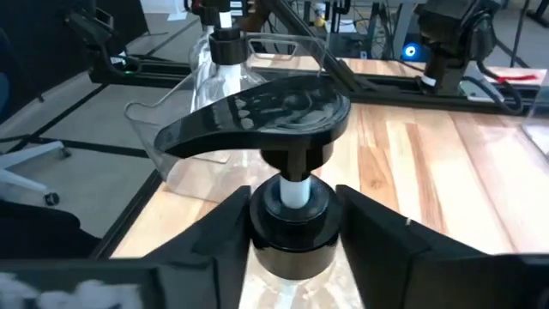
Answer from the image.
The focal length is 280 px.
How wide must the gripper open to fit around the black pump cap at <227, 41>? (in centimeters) approx. 2.8 cm
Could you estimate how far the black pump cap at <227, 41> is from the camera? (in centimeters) approx. 21.4 cm
